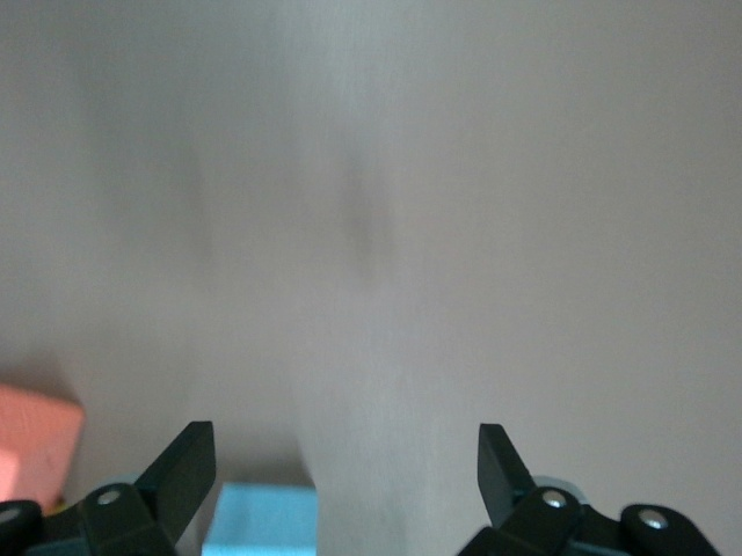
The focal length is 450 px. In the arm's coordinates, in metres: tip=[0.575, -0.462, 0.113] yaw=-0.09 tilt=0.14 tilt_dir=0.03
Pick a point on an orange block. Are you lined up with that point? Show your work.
Orange block: at (39, 425)
Going straight down, the gripper lands at: (332, 368)
Offset right in the image ~ -0.156 m
Offset up in the image ~ -0.015 m
Image right, in the arm's axes = (cos(yaw), sin(yaw)) = (cos(-0.09), sin(-0.09)) = (0.996, -0.090)
Image up, in the arm's axes = (-sin(yaw), cos(yaw)) = (0.090, 0.996)
Move = offset right * image right + offset up * image up = -0.156 * (0.996, -0.090) + (-0.015) * (0.090, 0.996) = (-0.157, -0.001) m
Goal = tip + move = (0.575, -0.462) + (-0.157, -0.001) = (0.418, -0.463) m
Distance to move = sqrt((-0.157)**2 + (-0.001)**2) = 0.157 m
Lined up (within 0.02 m)? 0.157 >= 0.02, so no
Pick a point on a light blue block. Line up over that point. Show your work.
Light blue block: at (261, 520)
Going straight down, the gripper lands at: (332, 368)
Offset right in the image ~ -0.044 m
Offset up in the image ~ -0.074 m
Image right, in the arm's axes = (cos(yaw), sin(yaw)) = (cos(-0.09), sin(-0.09)) = (0.996, -0.090)
Image up, in the arm's axes = (-sin(yaw), cos(yaw)) = (0.090, 0.996)
Move = offset right * image right + offset up * image up = -0.044 * (0.996, -0.090) + (-0.074) * (0.090, 0.996) = (-0.050, -0.070) m
Goal = tip + move = (0.575, -0.462) + (-0.050, -0.070) = (0.525, -0.532) m
Distance to move = sqrt((-0.050)**2 + (-0.070)**2) = 0.086 m
Lined up to begin with (within 0.02 m)? 0.086 >= 0.02, so no
